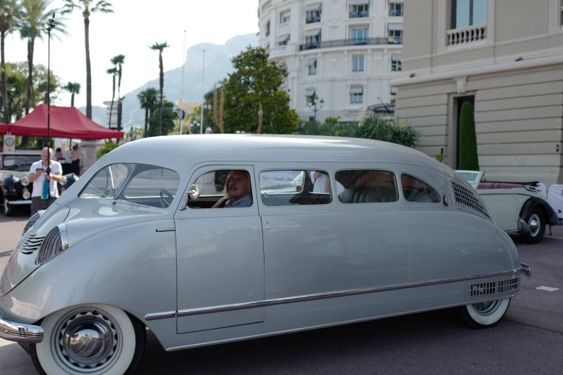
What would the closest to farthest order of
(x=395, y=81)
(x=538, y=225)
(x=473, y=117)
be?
(x=538, y=225)
(x=473, y=117)
(x=395, y=81)

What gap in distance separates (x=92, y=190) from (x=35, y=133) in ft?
68.7

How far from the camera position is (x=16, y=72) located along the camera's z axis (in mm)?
57425

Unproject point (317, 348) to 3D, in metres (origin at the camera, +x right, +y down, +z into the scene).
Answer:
(0.32, 1.41, 5.03)

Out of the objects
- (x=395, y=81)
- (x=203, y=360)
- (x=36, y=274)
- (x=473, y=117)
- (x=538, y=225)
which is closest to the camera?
(x=36, y=274)

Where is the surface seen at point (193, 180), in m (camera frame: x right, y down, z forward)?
(-0.65, -0.05, 4.25)

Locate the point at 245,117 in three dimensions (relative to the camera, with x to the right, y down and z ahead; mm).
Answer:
(-2544, -5040, 40906)

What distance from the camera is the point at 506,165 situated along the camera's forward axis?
64.2 feet

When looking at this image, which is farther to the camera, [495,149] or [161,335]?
[495,149]

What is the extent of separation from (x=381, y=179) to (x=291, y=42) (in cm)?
6767

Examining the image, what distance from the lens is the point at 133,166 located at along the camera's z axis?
15.7 ft

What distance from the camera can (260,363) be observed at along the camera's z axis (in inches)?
182

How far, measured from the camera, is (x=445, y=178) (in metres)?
5.50

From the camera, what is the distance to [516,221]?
457 inches

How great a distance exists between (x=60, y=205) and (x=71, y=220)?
804 millimetres

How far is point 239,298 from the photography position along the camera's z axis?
13.8 feet

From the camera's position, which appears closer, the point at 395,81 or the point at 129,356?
the point at 129,356

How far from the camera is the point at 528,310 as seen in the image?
6387 mm

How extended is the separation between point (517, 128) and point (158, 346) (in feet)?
56.6

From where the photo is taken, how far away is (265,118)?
4143 centimetres

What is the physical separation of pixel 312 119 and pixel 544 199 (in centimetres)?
5723

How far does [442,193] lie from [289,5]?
6966 cm

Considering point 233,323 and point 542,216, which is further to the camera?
point 542,216
